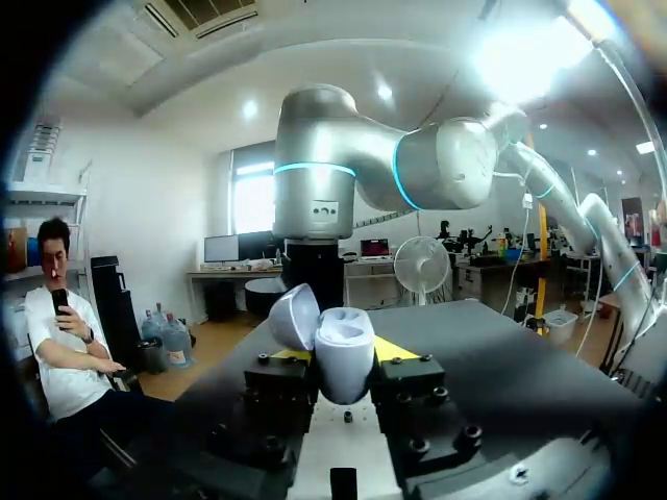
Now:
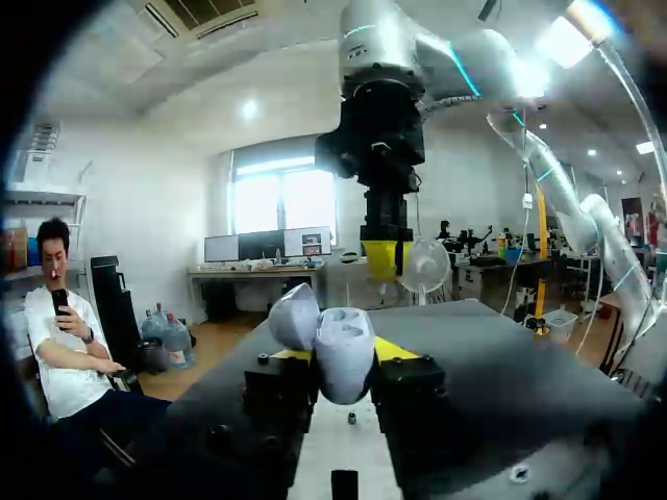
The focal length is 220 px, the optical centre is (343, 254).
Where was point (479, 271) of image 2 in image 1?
[479, 271]
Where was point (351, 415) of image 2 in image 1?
[348, 413]
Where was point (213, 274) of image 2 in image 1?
[212, 274]
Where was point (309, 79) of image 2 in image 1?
[308, 79]
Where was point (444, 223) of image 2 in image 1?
[444, 223]
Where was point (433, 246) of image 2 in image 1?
[432, 246]
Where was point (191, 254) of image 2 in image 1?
[191, 254]
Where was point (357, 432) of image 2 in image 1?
[357, 432]
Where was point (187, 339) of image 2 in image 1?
[186, 339]
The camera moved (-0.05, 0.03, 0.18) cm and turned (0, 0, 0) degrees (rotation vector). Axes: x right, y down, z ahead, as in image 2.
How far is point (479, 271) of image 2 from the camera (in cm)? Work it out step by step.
In image 1: (479, 271)
Lens distortion: too large to triangulate
Estimated depth ~ 130.3 cm
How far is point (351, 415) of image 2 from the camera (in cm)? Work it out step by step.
In image 1: (348, 413)
Lens distortion: too large to triangulate
Estimated depth ~ 21.0 cm
